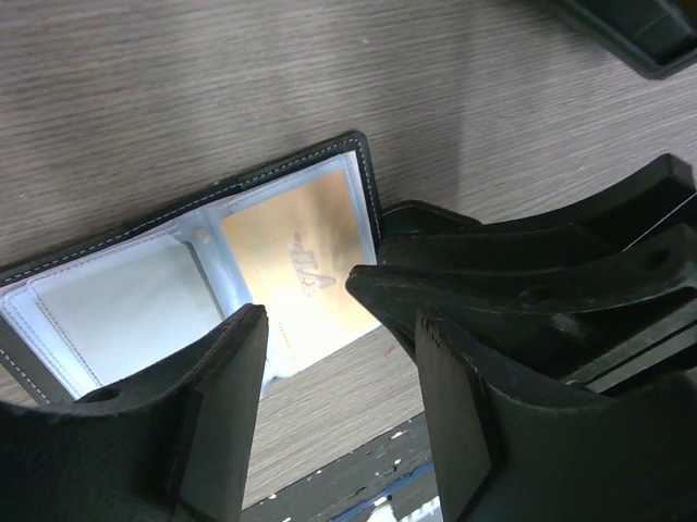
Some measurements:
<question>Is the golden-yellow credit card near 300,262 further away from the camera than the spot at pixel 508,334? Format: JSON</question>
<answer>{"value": true}</answer>
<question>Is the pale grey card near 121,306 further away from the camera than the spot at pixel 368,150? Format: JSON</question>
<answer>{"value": false}</answer>
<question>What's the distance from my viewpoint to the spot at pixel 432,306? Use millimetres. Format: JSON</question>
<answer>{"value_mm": 160}</answer>
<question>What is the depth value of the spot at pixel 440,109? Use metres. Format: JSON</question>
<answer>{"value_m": 0.198}</answer>
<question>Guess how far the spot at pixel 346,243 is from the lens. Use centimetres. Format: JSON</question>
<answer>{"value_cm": 19.8}</answer>
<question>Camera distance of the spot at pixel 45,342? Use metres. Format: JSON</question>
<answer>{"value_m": 0.147}</answer>
